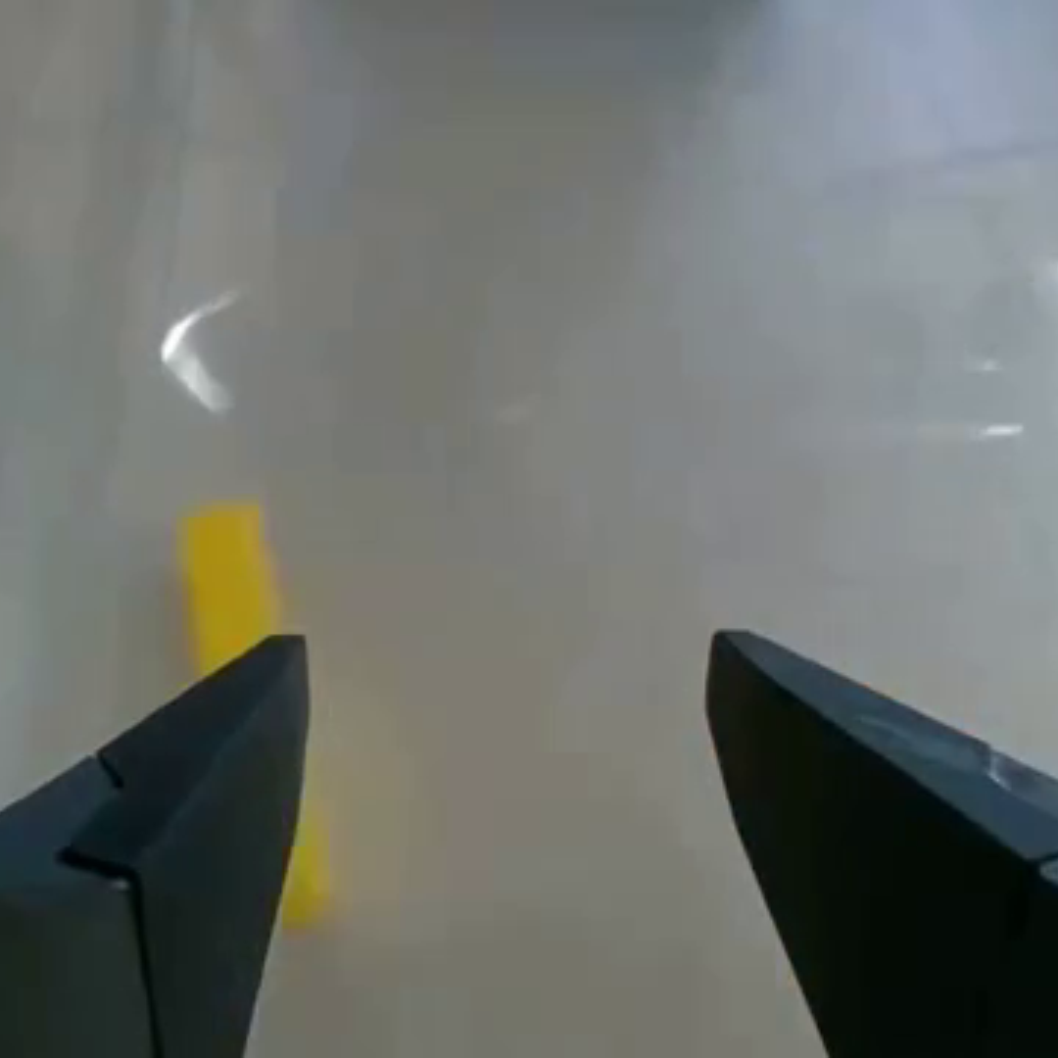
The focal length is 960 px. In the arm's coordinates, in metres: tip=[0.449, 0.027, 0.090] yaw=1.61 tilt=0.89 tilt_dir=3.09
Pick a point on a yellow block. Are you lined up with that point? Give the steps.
Yellow block: at (227, 592)
Spot straight below the gripper: (443, 840)
Offset right in the image ≈ -0.044 m
Offset up in the image ≈ 0.038 m
Image right, in the arm's axes = (cos(yaw), sin(yaw)) = (cos(1.61), sin(1.61)) = (-0.039, 0.999)
Image up, in the arm's axes = (-sin(yaw), cos(yaw)) = (-0.999, -0.039)
Move = offset right × image right + offset up × image up = -0.044 × (-0.039, 0.999) + 0.038 × (-0.999, -0.039) = (-0.036, -0.045) m
Goal = tip + move = (0.449, 0.027) + (-0.036, -0.045) = (0.413, -0.018) m
Length of the move = √((-0.036)² + (-0.045)²) = 0.058 m
Lined up (within 0.02 m)? 0.058 ≥ 0.02, so no
